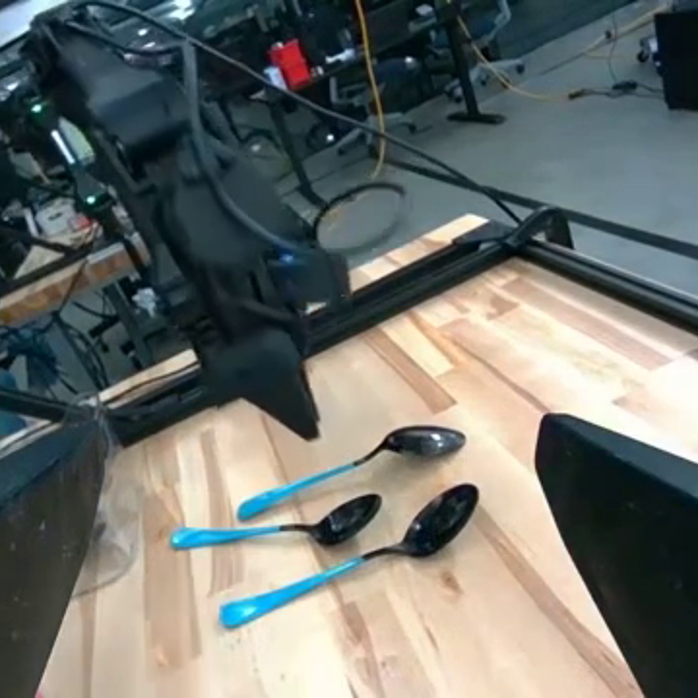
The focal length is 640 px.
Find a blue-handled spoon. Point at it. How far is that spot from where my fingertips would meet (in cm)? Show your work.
Where the fingertips would meet: at (334, 458), depth: about 10.9 cm
Blue-handled spoon: at (437, 526), depth: about 43.1 cm
Ahead = object depth - fingertip depth = 43.1 - 10.9 = 32.2 cm
Right of the fingertips: about 10.2 cm
Down from the fingertips: about 10.1 cm
Total distance = sqrt(ahead^2 + right^2 + down^2) = sqrt(32.2^2 + 10.2^2 + 10.1^2) = 35.3 cm
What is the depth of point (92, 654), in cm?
48.2
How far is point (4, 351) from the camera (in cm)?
192.2
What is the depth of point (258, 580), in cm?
48.1
